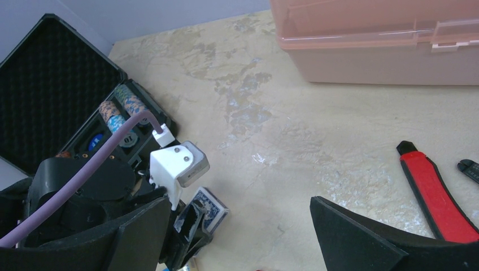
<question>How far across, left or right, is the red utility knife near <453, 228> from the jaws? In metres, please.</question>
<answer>Just about 0.223 metres right.</answer>
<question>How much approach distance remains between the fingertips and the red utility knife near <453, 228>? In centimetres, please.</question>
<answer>About 3.8 centimetres along the axis.</answer>
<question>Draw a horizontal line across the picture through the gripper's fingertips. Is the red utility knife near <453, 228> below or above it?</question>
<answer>The red utility knife near <453, 228> appears below the gripper's fingertips in the picture.</answer>
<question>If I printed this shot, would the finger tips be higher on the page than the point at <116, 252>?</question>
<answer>Yes.</answer>
